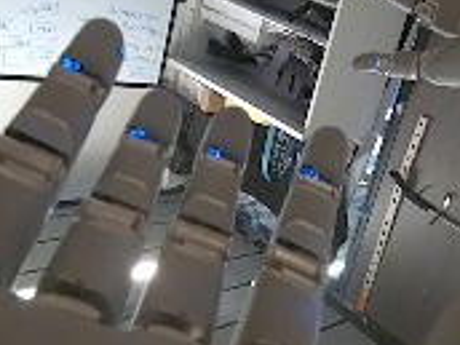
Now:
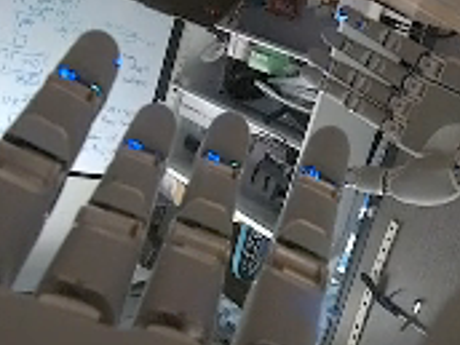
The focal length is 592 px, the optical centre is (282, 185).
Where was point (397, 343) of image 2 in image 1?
[425, 239]
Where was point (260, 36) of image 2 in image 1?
out of view
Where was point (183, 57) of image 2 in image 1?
out of view
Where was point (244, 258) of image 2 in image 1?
[273, 160]
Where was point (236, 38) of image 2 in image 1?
out of view
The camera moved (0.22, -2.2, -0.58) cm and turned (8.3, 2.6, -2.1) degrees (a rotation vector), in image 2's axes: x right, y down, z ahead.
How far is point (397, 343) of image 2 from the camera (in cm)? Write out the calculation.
Same point in image 1: (425, 239)
Lens distortion: small, but non-square pixels can throw off triangulation
Depth ≈ 249.6 cm
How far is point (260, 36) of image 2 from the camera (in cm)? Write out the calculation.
Same point in image 1: out of view, so can't triangulate
Depth ≈ 243.9 cm
